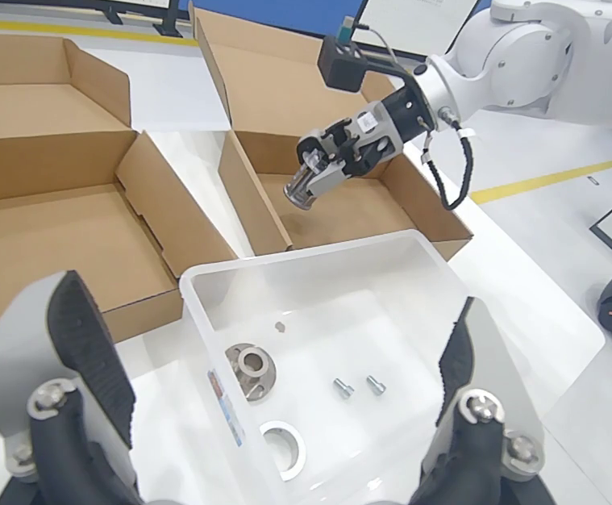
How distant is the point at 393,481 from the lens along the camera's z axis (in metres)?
0.354

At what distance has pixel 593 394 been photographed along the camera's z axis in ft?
4.809

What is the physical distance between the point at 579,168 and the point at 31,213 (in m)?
3.660

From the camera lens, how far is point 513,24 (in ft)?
1.254

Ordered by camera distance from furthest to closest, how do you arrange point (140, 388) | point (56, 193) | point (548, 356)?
1. point (548, 356)
2. point (56, 193)
3. point (140, 388)

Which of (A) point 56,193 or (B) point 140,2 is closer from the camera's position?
(A) point 56,193

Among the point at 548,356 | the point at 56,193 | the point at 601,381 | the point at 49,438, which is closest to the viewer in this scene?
the point at 49,438

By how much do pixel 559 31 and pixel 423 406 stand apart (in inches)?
15.21

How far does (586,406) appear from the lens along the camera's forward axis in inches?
55.05

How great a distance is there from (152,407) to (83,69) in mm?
458

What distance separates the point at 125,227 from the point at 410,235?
1.077 ft

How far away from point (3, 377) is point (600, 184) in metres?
3.764

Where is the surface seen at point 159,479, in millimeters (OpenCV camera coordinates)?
(-114, 178, 276)

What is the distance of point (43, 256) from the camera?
35.5 cm

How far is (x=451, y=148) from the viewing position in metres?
2.449

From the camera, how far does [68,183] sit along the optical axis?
414mm

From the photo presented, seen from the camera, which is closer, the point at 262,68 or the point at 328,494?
the point at 328,494

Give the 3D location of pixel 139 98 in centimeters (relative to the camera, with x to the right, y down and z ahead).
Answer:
(-68.0, -63.9, 155.7)

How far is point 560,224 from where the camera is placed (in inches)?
91.98

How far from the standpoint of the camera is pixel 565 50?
0.381 m

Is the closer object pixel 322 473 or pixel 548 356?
pixel 322 473

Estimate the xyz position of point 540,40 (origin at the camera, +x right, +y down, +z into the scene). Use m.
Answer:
(0.212, -0.191, 0.375)

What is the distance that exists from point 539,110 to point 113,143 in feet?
1.510
